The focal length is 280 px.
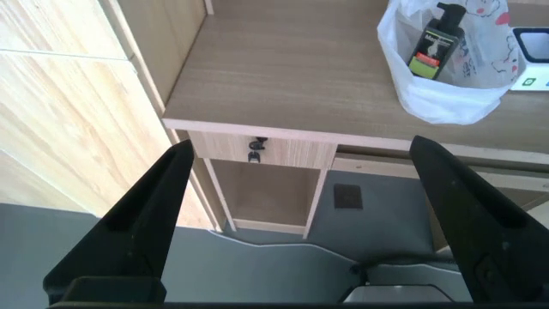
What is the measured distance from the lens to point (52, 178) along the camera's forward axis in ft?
2.527

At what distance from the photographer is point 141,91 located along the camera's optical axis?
432 mm

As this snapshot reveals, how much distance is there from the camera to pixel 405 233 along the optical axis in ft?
3.498

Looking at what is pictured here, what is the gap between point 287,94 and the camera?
499 millimetres

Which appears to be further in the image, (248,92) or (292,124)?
(248,92)

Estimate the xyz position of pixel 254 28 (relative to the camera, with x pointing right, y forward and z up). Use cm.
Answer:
(-4.5, 60.4, 28.1)

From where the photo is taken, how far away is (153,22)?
420mm

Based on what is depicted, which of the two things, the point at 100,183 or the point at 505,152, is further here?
the point at 100,183

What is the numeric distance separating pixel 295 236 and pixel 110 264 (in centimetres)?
103.2

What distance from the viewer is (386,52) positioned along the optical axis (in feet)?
1.512

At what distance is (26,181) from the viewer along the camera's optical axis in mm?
834

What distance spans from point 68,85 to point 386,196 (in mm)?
1086

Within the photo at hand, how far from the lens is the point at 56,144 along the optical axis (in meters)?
0.602

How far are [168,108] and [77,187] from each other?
1.728ft

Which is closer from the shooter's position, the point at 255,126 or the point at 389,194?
the point at 255,126

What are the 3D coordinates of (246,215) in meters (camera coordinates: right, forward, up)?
(-0.098, 0.970, -0.193)

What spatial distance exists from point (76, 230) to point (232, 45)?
3.205 ft

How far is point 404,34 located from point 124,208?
0.583m

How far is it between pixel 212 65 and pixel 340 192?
0.787 metres

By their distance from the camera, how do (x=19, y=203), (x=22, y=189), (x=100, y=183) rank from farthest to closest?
(x=19, y=203) → (x=22, y=189) → (x=100, y=183)

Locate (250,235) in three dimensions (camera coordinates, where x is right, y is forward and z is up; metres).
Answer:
(-0.094, 1.063, -0.286)

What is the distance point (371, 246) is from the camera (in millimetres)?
1041

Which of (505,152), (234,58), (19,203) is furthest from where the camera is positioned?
(19,203)
